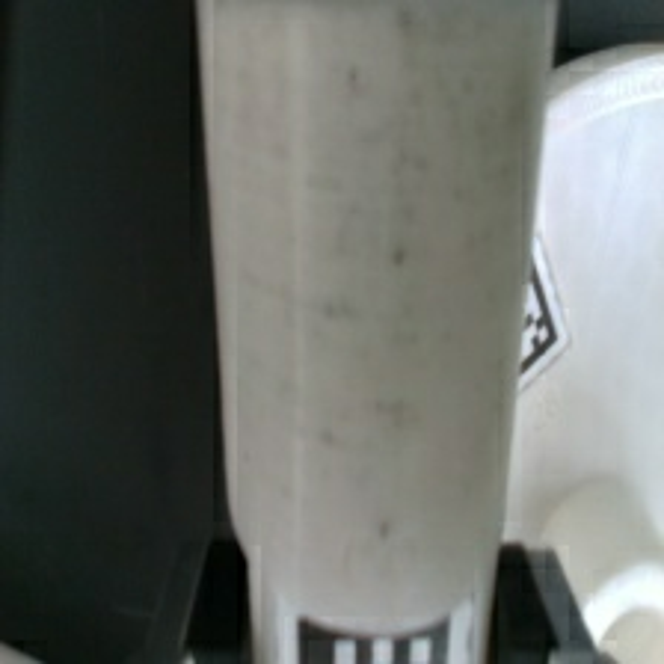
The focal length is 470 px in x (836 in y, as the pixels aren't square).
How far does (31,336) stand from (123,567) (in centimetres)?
5.7

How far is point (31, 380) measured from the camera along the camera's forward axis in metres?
0.160

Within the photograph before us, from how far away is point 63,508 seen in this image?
17.1 cm

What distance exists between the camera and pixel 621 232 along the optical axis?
14.4cm

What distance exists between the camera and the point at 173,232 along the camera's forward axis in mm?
151

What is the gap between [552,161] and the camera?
0.457ft

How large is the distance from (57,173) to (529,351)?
0.153 metres

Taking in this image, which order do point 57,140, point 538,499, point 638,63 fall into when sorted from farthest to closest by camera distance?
point 538,499 > point 57,140 > point 638,63

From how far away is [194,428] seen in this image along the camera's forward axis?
165mm

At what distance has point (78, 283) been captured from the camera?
154 mm

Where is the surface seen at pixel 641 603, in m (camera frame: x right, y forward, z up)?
(0.092, 0.141, -0.047)

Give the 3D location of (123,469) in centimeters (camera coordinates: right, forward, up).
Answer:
(-7.6, 16.8, -2.9)

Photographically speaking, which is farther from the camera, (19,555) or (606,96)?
(19,555)

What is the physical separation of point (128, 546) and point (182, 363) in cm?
4.9

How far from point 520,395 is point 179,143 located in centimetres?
11.9

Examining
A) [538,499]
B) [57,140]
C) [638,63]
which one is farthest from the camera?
[538,499]

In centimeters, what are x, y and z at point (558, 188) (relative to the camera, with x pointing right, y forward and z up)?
(6.7, 14.2, 2.3)

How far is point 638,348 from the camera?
0.501ft

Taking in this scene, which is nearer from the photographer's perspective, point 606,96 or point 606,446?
point 606,96

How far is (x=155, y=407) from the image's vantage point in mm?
163

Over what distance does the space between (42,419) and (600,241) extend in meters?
0.187

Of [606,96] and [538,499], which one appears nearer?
[606,96]
